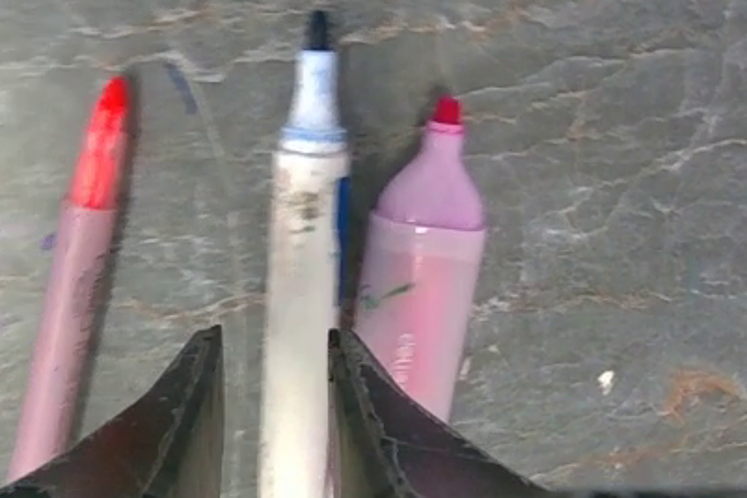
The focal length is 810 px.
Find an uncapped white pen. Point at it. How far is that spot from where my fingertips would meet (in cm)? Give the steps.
Where the fingertips would meet: pixel (276, 345), depth ≈ 15.0 cm
Uncapped white pen: pixel (304, 254), depth ≈ 16.0 cm
Ahead = object depth - fingertip depth = 16.0 - 15.0 = 1.0 cm
Right of the fingertips ≈ 0.6 cm
Down from the fingertips ≈ -1.7 cm
Straight-line distance = √(ahead² + right² + down²) = √(1.0² + 0.6² + (-1.7)²) = 2.1 cm
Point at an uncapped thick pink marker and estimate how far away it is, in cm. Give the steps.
Location: (420, 273)
Edge pixels: (366, 242), (479, 264)
Size in pixels = √((479 - 366)² + (264 - 242)²) = 115 px
True size ≈ 2.3 cm
Distance from the camera = focal length × true size / size in pixels = 810 × 2.3 / 115 = 16.2 cm
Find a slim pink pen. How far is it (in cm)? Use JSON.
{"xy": [75, 310], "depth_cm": 17.6}
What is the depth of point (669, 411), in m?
0.187
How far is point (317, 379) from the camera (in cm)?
16.8
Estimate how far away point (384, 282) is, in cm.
16.3
